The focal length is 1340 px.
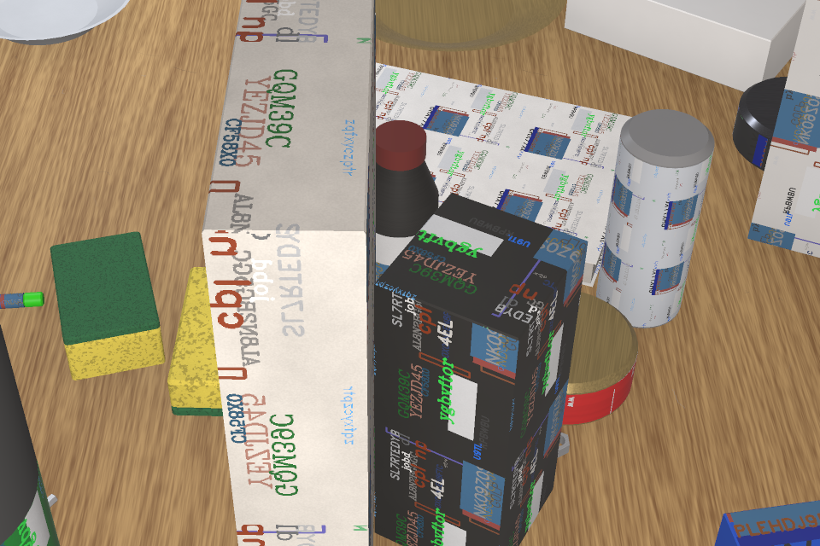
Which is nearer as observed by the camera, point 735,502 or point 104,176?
point 735,502

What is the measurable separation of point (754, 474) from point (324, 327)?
37.3cm

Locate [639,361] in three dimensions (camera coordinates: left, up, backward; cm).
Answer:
(-13.9, -5.3, -81.0)

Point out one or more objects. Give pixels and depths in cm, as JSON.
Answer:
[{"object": "sponge", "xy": [106, 305], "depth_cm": 78.6}]

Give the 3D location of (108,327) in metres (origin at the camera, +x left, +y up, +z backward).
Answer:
(0.174, -0.031, -0.773)

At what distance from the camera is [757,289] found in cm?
85.9

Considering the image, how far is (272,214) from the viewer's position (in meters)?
0.44

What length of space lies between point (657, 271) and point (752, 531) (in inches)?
8.34

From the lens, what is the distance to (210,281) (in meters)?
0.45

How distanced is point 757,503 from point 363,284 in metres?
0.37

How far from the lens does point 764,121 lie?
3.066ft

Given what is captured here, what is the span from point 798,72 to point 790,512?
296mm

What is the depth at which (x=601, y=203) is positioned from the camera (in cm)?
88.8

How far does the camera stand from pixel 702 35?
3.324 feet

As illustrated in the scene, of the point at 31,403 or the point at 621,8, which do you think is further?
the point at 621,8

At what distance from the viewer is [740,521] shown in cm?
62.3

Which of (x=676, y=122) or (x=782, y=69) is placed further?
(x=782, y=69)

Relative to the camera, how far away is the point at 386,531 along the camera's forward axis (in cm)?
70.6
